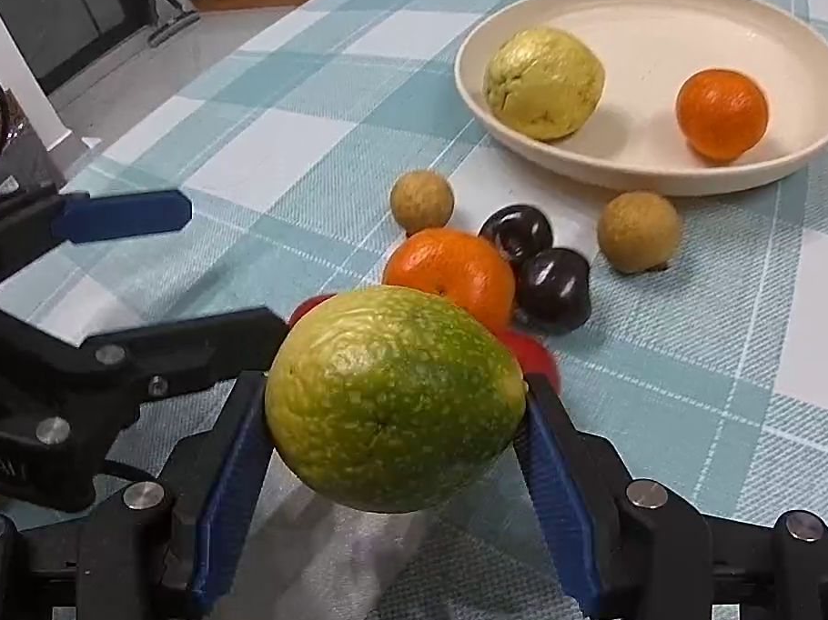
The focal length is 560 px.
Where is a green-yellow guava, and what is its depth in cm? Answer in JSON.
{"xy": [393, 409], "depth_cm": 9.2}
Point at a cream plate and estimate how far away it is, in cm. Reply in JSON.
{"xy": [775, 32], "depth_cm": 23.5}
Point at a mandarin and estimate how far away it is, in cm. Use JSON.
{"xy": [721, 114], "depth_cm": 18.2}
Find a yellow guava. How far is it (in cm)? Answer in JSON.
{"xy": [541, 82], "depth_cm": 20.7}
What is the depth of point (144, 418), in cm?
19.1
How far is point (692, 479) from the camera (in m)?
0.127
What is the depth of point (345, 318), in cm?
10.1
